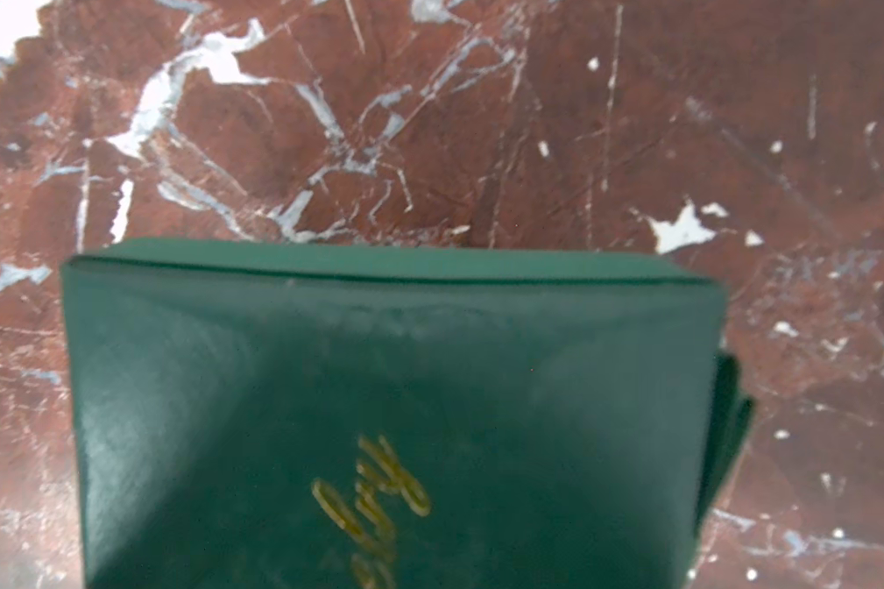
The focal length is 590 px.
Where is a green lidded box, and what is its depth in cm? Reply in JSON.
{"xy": [364, 346], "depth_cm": 7.4}
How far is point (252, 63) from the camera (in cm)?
13.2
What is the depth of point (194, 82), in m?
0.134
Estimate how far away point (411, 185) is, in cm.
13.2
